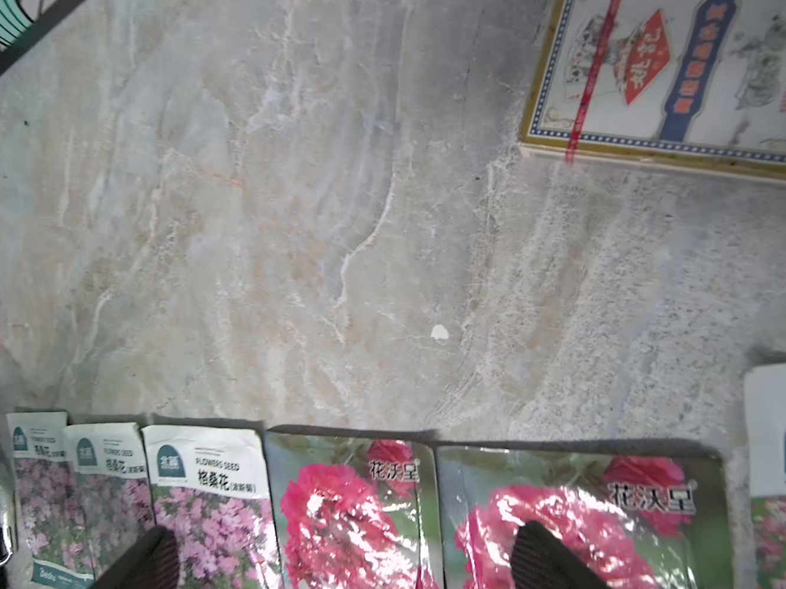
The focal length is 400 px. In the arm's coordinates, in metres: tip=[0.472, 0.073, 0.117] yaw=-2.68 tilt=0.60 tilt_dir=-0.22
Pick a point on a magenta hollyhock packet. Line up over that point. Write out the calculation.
Magenta hollyhock packet: pixel (354, 488)
Spot straight below the gripper: (445, 410)
Error right in the picture ≈ -0.049 m
Error up in the picture ≈ -0.048 m
Picture right, in the arm's axes = (cos(yaw), sin(yaw)) = (cos(-2.68), sin(-2.68)) = (-0.895, -0.445)
Picture up, in the arm's axes = (-sin(yaw), cos(yaw)) = (0.445, -0.895)
Move = error right * picture right + error up * picture up = -0.049 * (-0.895, -0.445) + (-0.048) * (0.445, -0.895) = (0.022, 0.065) m
Goal = tip + move = (0.472, 0.073) + (0.022, 0.065) = (0.494, 0.138) m
Distance to move = sqrt(0.022^2 + 0.065^2) = 0.069 m
Lined up already (within 0.02 m)? 0.069 >= 0.02, so no
